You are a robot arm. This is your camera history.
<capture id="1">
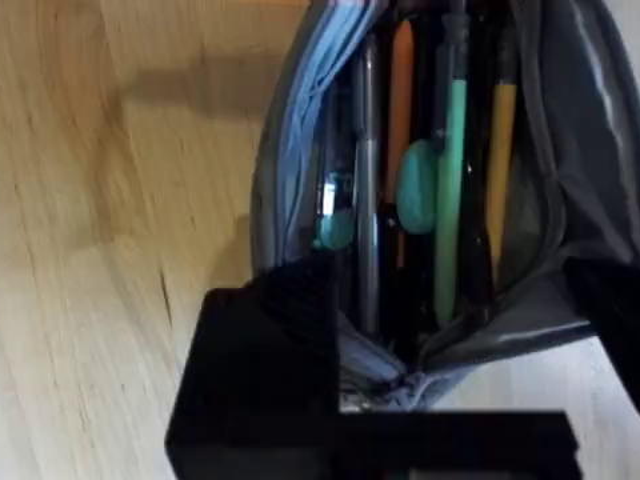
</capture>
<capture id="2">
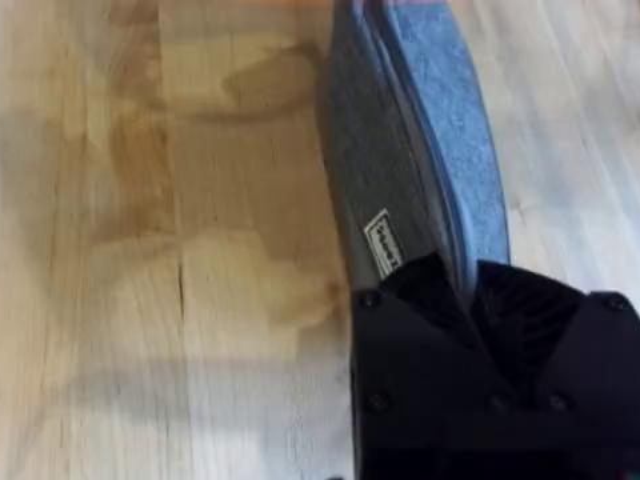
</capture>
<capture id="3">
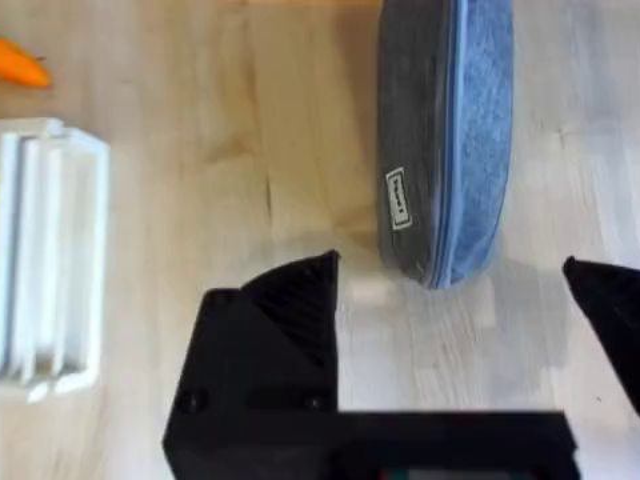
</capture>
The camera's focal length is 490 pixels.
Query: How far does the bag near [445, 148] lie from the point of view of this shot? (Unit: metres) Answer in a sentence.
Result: I'd estimate 0.236 m.
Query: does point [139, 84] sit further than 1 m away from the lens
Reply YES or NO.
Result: NO.
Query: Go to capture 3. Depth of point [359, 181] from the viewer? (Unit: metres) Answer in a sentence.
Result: It's roughly 0.351 m from the lens.
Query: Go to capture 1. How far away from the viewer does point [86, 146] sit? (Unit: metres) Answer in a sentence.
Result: Its depth is about 0.254 m.
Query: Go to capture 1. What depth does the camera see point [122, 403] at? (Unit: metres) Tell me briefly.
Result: About 0.275 m.
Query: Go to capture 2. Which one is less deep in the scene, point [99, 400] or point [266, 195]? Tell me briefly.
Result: Point [99, 400], by the look of it.
